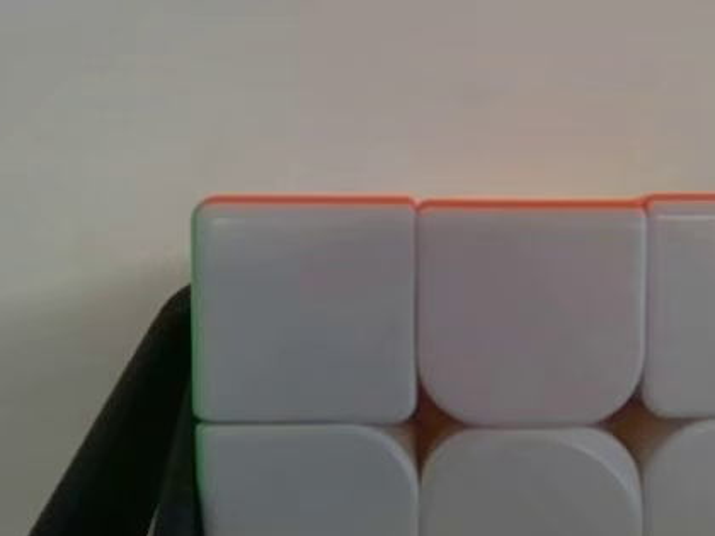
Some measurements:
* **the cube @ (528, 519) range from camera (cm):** 9.9
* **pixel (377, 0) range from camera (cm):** 15.9
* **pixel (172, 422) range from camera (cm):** 11.5
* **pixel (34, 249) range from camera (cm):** 15.8
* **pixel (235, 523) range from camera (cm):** 10.1
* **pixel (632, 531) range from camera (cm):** 9.8
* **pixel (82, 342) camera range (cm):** 15.8
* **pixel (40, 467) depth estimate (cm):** 15.7
